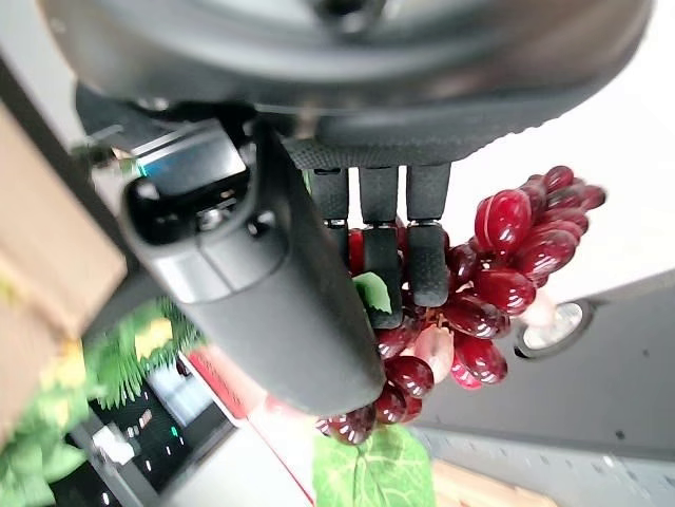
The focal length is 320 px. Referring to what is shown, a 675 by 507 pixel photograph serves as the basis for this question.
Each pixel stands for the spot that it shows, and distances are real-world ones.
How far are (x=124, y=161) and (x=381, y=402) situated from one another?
210 mm

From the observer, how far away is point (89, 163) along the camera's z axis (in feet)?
0.587

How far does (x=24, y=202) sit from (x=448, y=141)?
19.0 cm

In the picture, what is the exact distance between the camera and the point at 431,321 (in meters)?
0.136

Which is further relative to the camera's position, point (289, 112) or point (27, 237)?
point (27, 237)

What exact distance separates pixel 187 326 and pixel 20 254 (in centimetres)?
13.9

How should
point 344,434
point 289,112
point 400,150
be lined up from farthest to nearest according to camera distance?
1. point 344,434
2. point 400,150
3. point 289,112

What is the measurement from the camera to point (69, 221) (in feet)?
0.559

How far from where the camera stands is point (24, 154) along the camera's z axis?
0.486 ft

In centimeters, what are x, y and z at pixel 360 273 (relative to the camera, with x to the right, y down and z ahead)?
(1.1, 0.4, 13.6)

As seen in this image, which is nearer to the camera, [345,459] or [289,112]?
[289,112]

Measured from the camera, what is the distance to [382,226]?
13.2cm

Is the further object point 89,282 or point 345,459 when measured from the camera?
point 89,282

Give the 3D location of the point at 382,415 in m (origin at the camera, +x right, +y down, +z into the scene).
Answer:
(0.018, 0.058, 0.122)

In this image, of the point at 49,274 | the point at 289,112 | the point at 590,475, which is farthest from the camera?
the point at 590,475

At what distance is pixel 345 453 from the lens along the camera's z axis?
122 mm

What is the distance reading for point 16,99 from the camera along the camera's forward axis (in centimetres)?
14.2

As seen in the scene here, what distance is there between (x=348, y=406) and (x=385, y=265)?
0.055 meters

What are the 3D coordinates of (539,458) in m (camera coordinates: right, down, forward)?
(0.312, 0.297, 0.483)

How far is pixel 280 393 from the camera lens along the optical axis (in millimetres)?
71

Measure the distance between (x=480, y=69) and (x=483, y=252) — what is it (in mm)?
108

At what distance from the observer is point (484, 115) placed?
0.050 meters

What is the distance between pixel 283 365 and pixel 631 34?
76 millimetres
